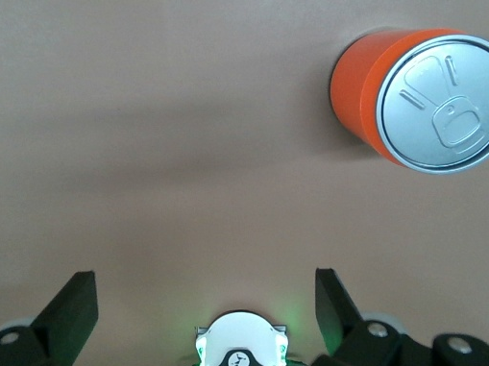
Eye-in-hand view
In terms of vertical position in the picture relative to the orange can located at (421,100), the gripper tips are further down.
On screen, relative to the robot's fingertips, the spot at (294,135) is higher.
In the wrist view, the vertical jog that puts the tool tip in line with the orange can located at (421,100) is 7.4cm up.
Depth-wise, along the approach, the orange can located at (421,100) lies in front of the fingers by 26.5cm.
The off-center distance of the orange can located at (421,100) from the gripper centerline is 23.0cm right.
